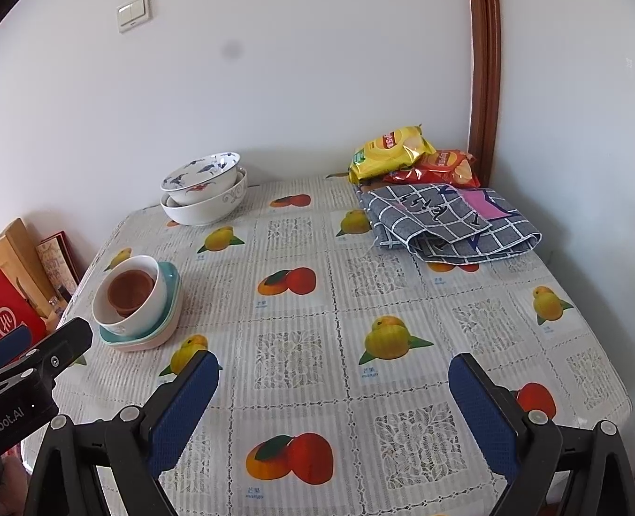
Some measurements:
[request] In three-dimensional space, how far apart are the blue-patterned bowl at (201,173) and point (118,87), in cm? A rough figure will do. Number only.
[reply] 35
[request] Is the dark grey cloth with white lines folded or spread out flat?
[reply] Folded
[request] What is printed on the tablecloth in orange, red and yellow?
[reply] Fruit with green leaves
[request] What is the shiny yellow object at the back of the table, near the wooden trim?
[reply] It is a yellow snack packet.
